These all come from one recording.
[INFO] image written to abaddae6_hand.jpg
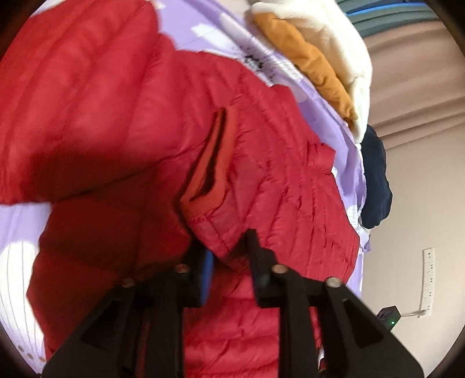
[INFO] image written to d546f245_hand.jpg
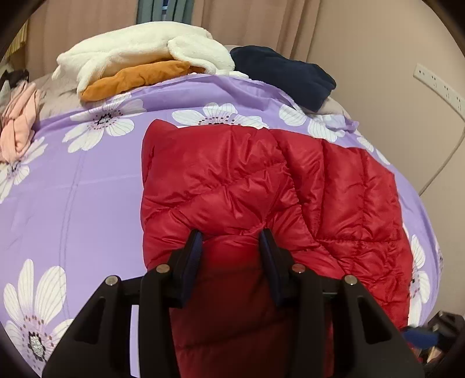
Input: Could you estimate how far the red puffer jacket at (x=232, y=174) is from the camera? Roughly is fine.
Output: Roughly 13 centimeters
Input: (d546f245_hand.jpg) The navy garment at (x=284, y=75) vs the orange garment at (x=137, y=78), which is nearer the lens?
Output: The orange garment
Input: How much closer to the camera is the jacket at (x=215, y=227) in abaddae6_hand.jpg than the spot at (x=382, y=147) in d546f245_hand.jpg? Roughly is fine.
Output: 63 centimeters
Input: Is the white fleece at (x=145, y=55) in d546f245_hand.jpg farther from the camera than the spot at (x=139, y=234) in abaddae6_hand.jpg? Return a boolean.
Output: True
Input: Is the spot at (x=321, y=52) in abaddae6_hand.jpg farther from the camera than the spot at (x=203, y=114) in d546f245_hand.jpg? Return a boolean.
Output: False
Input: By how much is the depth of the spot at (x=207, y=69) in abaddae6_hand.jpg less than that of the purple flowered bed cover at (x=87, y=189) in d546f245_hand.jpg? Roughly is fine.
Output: 8 centimeters
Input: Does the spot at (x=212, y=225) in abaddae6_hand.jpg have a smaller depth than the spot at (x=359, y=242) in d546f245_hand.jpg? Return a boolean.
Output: True
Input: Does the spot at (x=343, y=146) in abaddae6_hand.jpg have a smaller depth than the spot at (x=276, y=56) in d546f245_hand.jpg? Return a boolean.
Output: True
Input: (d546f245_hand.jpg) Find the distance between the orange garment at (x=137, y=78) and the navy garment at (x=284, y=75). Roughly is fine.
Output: Roughly 39 centimeters
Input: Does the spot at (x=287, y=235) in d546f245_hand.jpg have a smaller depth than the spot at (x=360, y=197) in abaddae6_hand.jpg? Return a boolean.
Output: True
